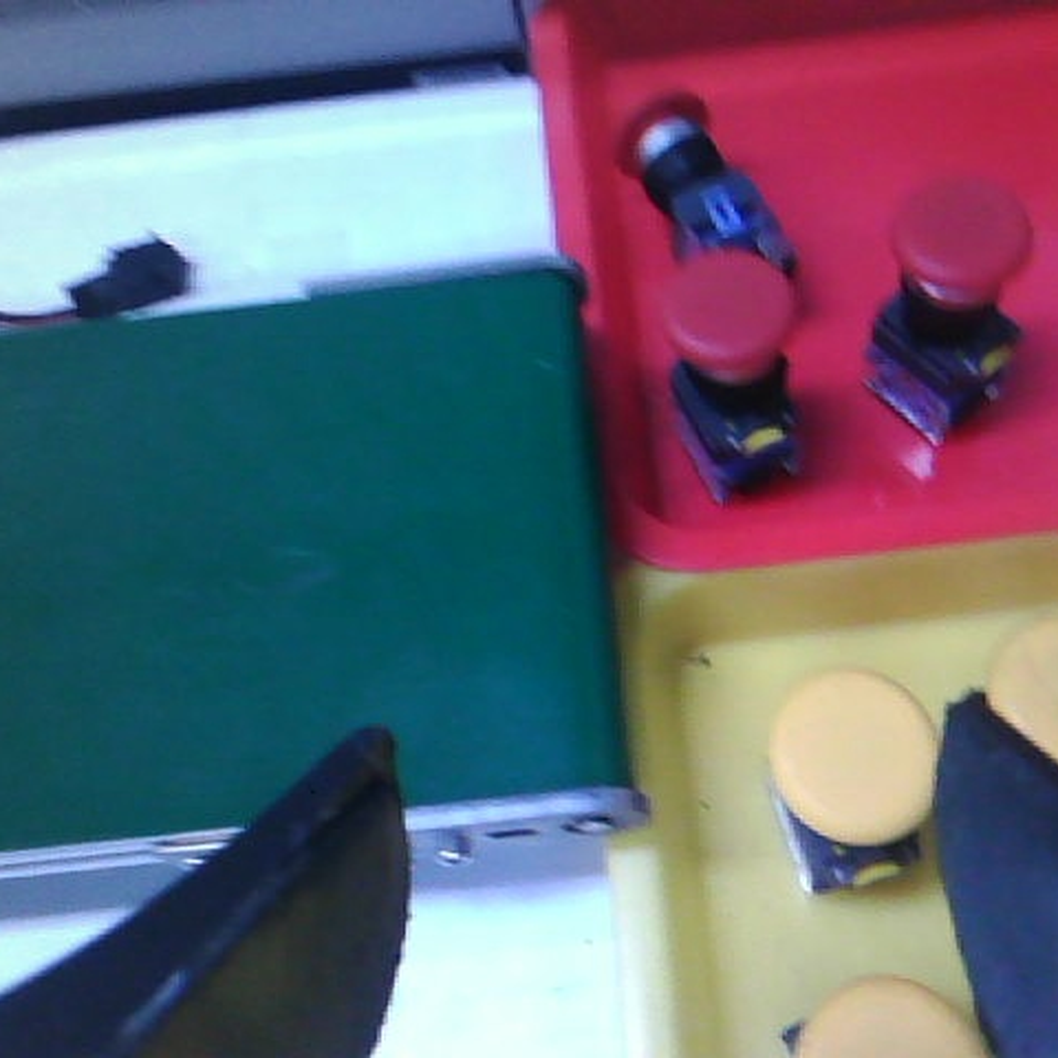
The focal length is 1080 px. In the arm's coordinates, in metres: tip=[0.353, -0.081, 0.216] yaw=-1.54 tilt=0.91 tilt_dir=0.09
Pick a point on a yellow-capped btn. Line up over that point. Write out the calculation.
Yellow-capped btn: pixel (880, 1015)
Spot straight below the gripper: (741, 1021)
Gap right in the image ≈ 0.030 m
Gap up in the image ≈ -0.007 m
Image right, in the arm's axes = (cos(yaw), sin(yaw)) = (cos(-1.54), sin(-1.54)) = (0.031, -1.000)
Image up, in the arm's axes = (-sin(yaw), cos(yaw)) = (1.000, 0.031)
Move = gap right × image right + gap up × image up = 0.030 × (0.031, -1.000) + (-0.007) × (1.000, 0.031) = (-0.006, -0.030) m
Goal = tip + move = (0.353, -0.081) + (-0.006, -0.030) = (0.347, -0.111) m
Length of the move = √((-0.006)² + (-0.030)²) = 0.031 m
Lined up already (within 0.02 m)? 0.031 ≥ 0.02, so no
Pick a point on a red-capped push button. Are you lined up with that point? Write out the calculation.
Red-capped push button: pixel (730, 307)
Spot straight below the gripper: (741, 1021)
Gap right in the image ≈ 0.008 m
Gap up in the image ≈ 0.167 m
Image right, in the arm's axes = (cos(yaw), sin(yaw)) = (cos(-1.54), sin(-1.54)) = (0.031, -1.000)
Image up, in the arm's axes = (-sin(yaw), cos(yaw)) = (1.000, 0.031)
Move = gap right × image right + gap up × image up = 0.008 × (0.031, -1.000) + 0.167 × (1.000, 0.031) = (0.167, -0.003) m
Goal = tip + move = (0.353, -0.081) + (0.167, -0.003) = (0.520, -0.084) m
Length of the move = √(0.167² + (-0.003)²) = 0.167 m
Lined up (within 0.02 m)? 0.167 ≥ 0.02, so no
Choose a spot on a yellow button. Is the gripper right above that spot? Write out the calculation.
Yellow button: pixel (851, 737)
Spot straight below the gripper: (741, 1021)
Gap right in the image ≈ 0.029 m
Gap up in the image ≈ 0.048 m
Image right, in the arm's axes = (cos(yaw), sin(yaw)) = (cos(-1.54), sin(-1.54)) = (0.031, -1.000)
Image up, in the arm's axes = (-sin(yaw), cos(yaw)) = (1.000, 0.031)
Move = gap right × image right + gap up × image up = 0.029 × (0.031, -1.000) + 0.048 × (1.000, 0.031) = (0.049, -0.028) m
Goal = tip + move = (0.353, -0.081) + (0.049, -0.028) = (0.402, -0.109) m
Length of the move = √(0.049² + (-0.028)²) = 0.056 m
Lined up (within 0.02 m)? 0.056 ≥ 0.02, so no
